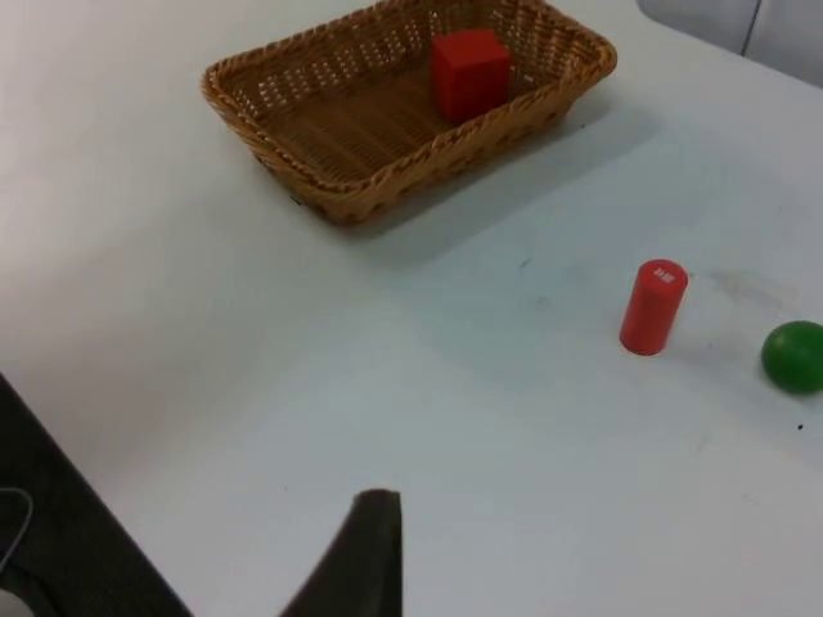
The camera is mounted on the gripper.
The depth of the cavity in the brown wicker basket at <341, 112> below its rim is 53 mm.
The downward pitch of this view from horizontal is 47°.
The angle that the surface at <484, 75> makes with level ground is 88°.
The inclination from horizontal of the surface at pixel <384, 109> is 0°.
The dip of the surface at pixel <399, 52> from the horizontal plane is 75°.
